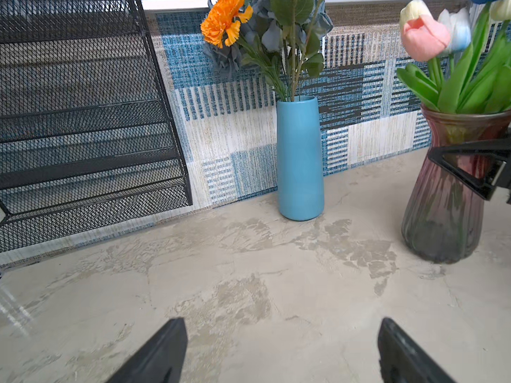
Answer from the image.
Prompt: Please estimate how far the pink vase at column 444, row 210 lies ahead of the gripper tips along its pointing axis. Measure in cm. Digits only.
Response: 22.3

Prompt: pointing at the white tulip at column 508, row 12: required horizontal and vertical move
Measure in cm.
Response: right by 24.7, up by 13.7

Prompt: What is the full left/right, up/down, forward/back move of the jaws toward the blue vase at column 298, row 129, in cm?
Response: right by 3.7, up by 0.0, forward by 34.7

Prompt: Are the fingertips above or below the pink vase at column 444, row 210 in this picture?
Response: Below

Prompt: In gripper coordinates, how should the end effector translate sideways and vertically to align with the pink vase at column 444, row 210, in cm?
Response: right by 23.5, down by 7.8

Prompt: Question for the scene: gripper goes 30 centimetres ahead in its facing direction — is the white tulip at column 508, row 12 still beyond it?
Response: No

